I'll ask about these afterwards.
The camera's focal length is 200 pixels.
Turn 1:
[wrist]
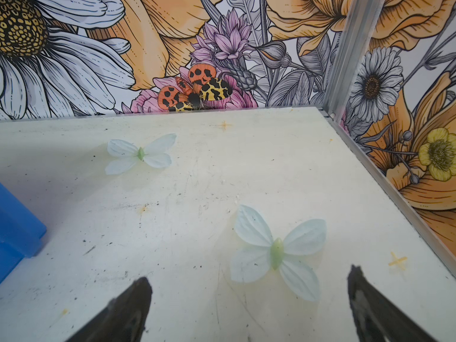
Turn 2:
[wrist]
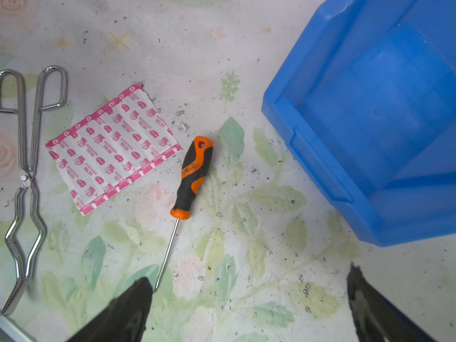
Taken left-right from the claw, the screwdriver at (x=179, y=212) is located 6.7 centimetres to the left.
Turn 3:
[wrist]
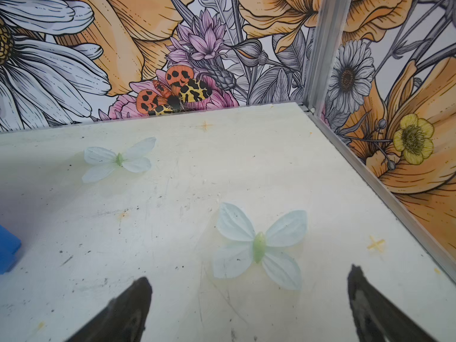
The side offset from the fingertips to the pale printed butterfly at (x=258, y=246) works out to 1.0 centimetres to the right.
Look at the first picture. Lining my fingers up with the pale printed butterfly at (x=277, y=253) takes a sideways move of 2.9 centimetres to the right.
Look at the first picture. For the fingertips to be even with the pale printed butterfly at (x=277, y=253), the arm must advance 8.3 centimetres.
